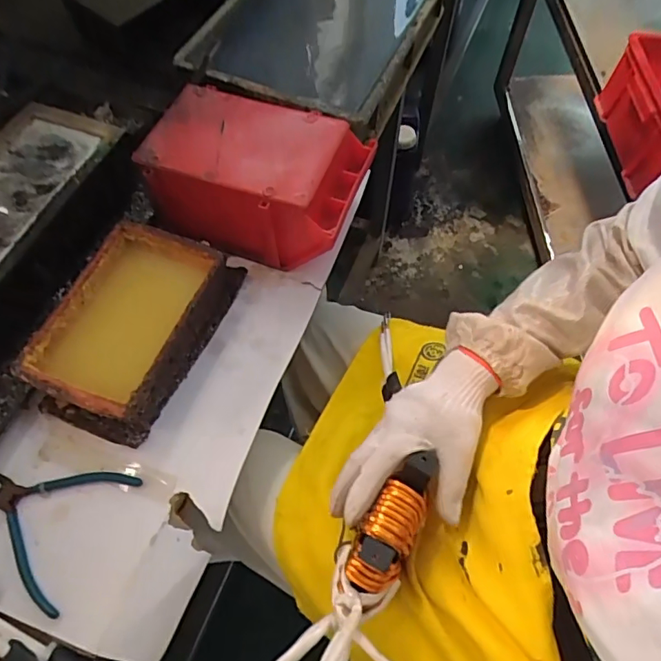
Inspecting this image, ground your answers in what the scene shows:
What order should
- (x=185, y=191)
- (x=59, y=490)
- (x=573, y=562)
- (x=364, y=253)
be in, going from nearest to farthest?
(x=573, y=562)
(x=59, y=490)
(x=185, y=191)
(x=364, y=253)

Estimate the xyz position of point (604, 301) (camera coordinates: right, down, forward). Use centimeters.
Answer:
(22.8, -2.4, 41.7)

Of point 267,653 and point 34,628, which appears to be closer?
point 34,628

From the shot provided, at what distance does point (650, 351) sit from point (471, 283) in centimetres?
132.4

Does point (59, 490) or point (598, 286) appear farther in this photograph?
point (59, 490)

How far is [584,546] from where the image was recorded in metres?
0.246

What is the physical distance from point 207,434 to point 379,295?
1101mm

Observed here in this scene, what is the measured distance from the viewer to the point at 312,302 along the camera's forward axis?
0.581 metres

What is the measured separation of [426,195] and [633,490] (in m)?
1.647

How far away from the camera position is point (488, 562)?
1.271ft

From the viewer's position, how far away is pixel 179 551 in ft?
1.553

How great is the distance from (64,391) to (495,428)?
1.314ft

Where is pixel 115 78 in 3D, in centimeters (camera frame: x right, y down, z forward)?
(-37.1, -43.4, 86.2)

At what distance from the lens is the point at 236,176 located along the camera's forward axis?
0.522m

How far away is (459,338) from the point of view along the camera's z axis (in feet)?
1.495

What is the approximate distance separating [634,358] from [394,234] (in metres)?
1.420

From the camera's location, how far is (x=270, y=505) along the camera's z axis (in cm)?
54.6

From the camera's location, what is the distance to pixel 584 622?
0.782 feet

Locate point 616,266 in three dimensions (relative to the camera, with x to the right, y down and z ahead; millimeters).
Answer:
(238, -53, 418)

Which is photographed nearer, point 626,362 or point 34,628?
point 626,362

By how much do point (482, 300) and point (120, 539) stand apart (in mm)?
1265

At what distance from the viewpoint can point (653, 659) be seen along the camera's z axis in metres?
0.200

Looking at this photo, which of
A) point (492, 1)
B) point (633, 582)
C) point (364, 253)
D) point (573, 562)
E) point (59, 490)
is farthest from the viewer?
point (492, 1)
